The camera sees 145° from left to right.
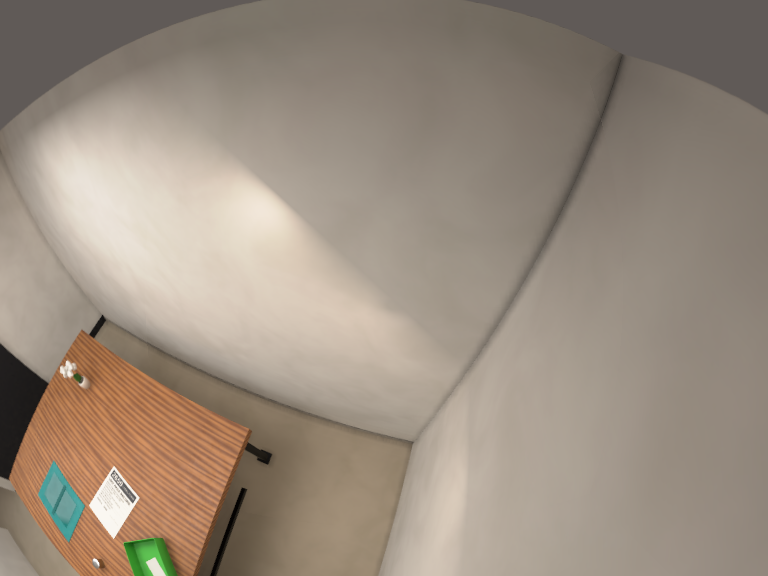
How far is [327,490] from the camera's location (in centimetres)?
192.4

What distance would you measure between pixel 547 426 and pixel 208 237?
3.643ft

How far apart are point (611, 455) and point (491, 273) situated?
562mm

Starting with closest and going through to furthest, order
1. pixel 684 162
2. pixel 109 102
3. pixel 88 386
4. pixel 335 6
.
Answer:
pixel 684 162 < pixel 335 6 < pixel 109 102 < pixel 88 386

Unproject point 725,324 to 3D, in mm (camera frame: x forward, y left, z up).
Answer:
(139, -292, -31)

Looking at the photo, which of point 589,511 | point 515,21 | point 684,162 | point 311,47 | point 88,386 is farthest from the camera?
point 88,386

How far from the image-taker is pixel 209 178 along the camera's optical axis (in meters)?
0.741

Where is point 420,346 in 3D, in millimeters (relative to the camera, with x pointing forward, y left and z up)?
(1097, -134, -215)

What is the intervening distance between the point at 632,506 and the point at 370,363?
3.843 feet

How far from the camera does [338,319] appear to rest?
3.605ft

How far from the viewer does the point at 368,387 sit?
4.976ft

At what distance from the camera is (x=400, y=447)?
7.213ft

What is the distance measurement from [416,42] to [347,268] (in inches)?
24.58

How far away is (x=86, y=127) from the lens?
2.113ft

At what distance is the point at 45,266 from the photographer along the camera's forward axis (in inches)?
65.61

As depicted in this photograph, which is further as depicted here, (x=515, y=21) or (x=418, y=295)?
(x=418, y=295)

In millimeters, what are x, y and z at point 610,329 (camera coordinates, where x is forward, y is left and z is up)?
(331, -307, -56)

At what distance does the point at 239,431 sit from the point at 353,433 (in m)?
1.024

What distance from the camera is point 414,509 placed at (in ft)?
4.141

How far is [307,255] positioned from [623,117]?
0.847m

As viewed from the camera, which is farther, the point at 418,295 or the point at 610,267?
the point at 418,295

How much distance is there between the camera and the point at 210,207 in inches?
32.59

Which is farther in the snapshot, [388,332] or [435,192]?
[388,332]
